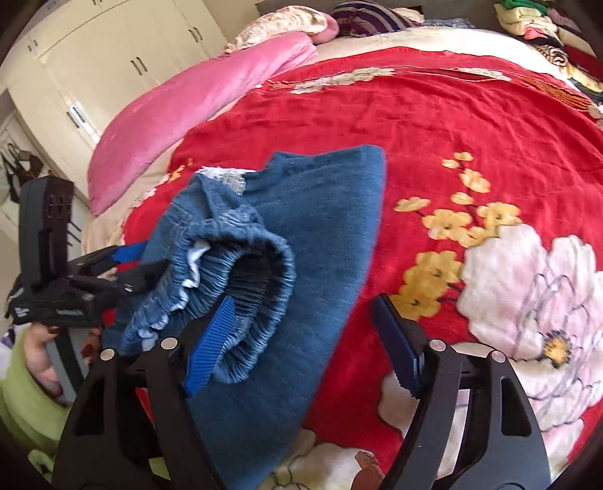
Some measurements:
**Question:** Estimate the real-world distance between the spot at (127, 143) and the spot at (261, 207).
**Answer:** The distance is about 709 millimeters.

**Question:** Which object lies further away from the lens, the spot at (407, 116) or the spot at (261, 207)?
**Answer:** the spot at (407, 116)

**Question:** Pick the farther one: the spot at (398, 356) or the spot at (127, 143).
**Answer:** Looks like the spot at (127, 143).

